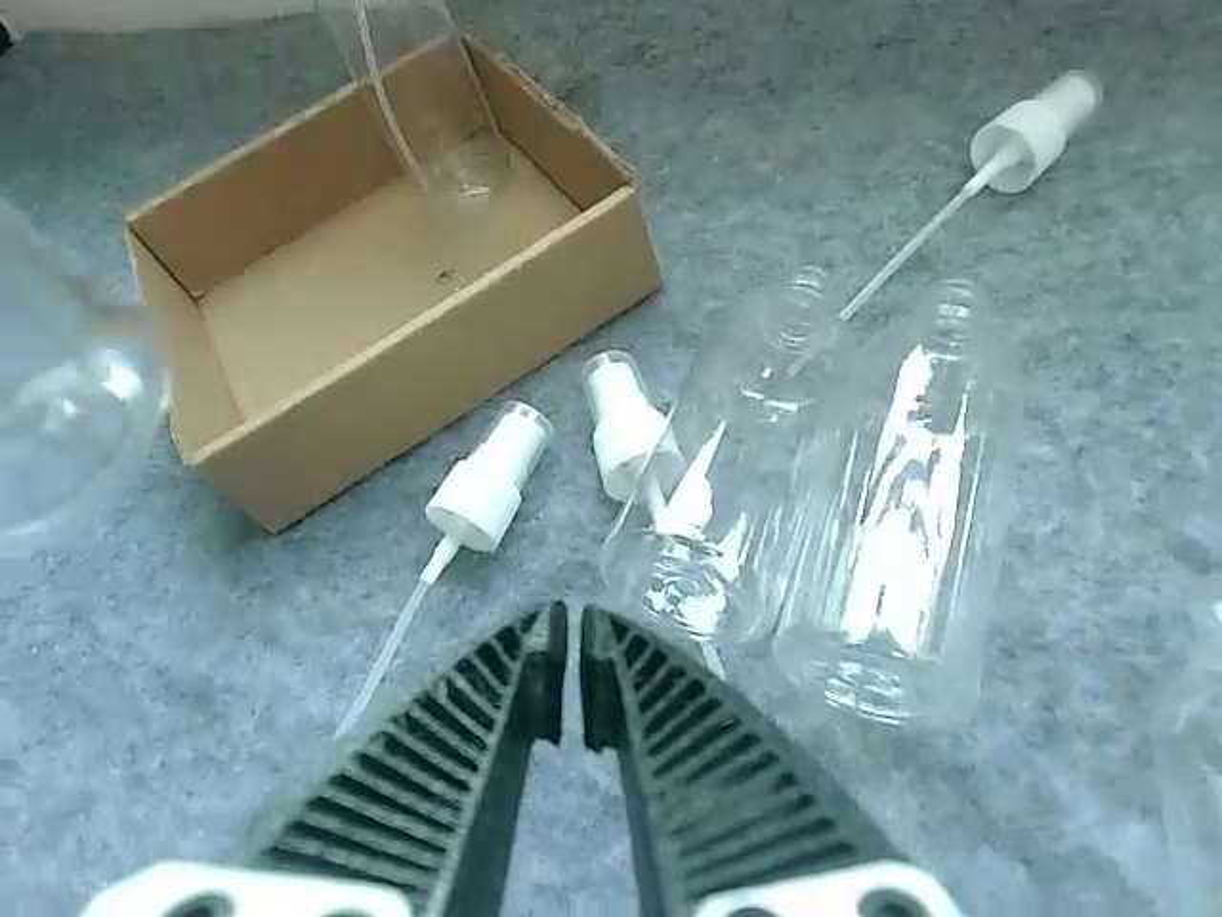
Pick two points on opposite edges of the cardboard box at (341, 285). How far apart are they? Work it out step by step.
Real size: about 15.7 cm
Endpoints: (172, 391), (588, 131)
Apparent size = sqrt((588 - 172)^2 + (391 - 131)^2) = 491 px
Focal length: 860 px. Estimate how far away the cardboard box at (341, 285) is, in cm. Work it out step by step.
Distance = focal length * real size / apparent size = 860 * 15.7 / 491 = 27.5 cm
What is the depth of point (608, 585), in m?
0.232
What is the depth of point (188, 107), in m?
0.469
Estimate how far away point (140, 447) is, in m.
0.319
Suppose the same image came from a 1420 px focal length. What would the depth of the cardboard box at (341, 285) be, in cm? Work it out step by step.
Distance = focal length * real size / apparent size = 1420 * 15.7 / 491 = 45.4 cm
